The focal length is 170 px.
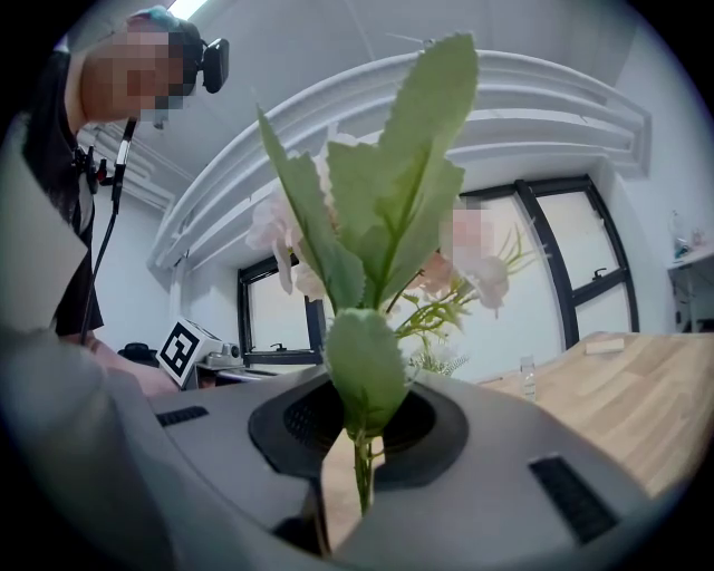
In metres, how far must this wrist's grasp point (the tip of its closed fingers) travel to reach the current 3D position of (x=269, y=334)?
1.570

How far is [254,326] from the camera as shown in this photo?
57.75 inches

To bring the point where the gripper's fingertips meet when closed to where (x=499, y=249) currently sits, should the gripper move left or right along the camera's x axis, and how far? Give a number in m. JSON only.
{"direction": "right", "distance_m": 0.905}

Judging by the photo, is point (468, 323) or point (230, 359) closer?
point (230, 359)

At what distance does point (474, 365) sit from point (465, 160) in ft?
3.912

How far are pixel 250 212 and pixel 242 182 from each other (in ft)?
1.033

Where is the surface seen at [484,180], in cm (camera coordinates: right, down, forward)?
(81.1, -66.4, 84.8)

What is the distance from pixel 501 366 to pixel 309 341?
1281 millimetres

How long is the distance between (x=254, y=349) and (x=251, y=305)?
0.443m

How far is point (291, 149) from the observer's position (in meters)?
0.740

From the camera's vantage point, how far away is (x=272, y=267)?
1.413m

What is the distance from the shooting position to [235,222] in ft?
3.857

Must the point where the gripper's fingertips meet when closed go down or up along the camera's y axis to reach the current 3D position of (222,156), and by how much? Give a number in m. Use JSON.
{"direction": "up", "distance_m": 0.741}

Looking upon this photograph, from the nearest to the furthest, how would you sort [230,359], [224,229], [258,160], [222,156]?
1. [230,359]
2. [222,156]
3. [258,160]
4. [224,229]

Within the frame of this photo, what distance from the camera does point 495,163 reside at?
70.1 cm

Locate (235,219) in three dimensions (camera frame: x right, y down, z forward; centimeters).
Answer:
(-100.8, -51.2, 114.4)

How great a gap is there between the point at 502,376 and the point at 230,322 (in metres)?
2.028

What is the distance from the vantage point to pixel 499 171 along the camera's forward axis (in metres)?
0.755

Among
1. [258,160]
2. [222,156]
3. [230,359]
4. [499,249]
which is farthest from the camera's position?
[499,249]

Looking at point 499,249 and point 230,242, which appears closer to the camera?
point 499,249

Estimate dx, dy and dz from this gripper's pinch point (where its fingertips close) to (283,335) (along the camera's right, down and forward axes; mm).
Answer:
(-634, 395, 1210)

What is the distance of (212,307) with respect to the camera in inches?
49.61

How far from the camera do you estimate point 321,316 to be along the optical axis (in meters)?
1.177

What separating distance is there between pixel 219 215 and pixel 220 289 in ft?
2.359

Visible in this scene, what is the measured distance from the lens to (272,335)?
4.478 ft

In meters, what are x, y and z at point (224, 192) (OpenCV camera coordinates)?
(-0.920, -0.611, 0.885)

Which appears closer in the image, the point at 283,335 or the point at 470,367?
the point at 470,367
